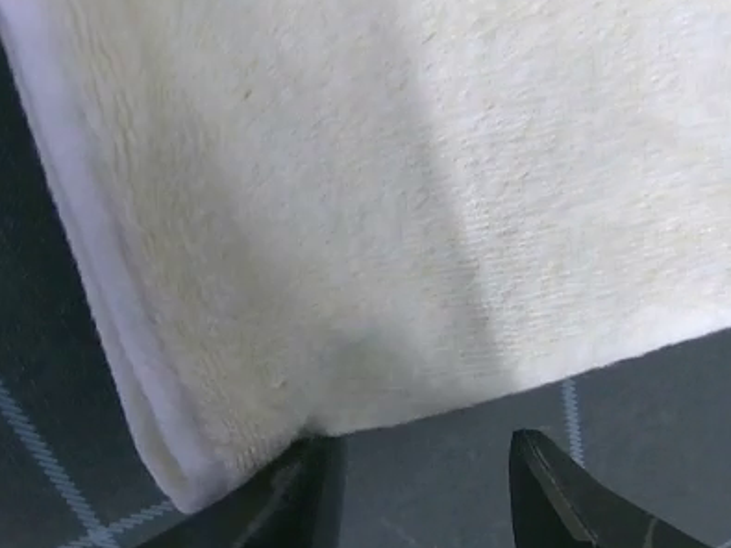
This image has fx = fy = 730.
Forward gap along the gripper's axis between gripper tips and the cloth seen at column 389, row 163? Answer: ~0.7 inches.
